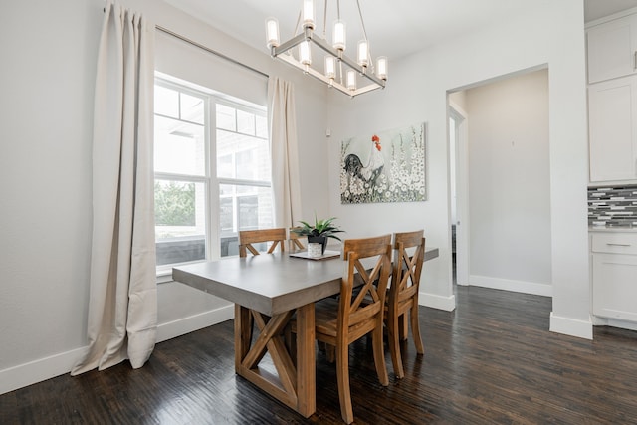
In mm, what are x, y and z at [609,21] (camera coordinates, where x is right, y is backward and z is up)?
(2634, -2686, 1729)

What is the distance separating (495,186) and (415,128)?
1535 mm

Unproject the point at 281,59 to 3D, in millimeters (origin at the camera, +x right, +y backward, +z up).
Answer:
(-253, -2010, 1038)

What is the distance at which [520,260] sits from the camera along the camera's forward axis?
12.5 feet

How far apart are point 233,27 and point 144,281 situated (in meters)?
2.55

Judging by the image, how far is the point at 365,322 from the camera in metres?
1.75

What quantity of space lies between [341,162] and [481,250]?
229 centimetres

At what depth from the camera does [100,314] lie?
2121mm

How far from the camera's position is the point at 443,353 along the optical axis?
222cm

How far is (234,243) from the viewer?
3271 mm

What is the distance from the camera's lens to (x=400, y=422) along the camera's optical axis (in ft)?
4.98

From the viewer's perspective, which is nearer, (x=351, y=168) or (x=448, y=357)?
(x=448, y=357)

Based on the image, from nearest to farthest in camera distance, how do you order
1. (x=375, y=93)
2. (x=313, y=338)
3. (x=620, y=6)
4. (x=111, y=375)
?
(x=313, y=338) < (x=111, y=375) < (x=620, y=6) < (x=375, y=93)

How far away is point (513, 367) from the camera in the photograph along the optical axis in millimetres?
2012

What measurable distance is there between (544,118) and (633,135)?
1173mm

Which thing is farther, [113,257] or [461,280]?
[461,280]

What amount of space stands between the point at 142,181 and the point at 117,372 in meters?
1.38

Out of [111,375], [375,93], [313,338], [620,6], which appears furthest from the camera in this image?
[375,93]

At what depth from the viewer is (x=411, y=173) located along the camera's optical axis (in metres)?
3.44

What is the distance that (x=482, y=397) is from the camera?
1.70 m

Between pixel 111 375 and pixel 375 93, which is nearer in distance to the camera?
pixel 111 375

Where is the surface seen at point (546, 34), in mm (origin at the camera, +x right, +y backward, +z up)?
(2029, -2637, 1583)

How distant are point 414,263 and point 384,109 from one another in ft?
7.58
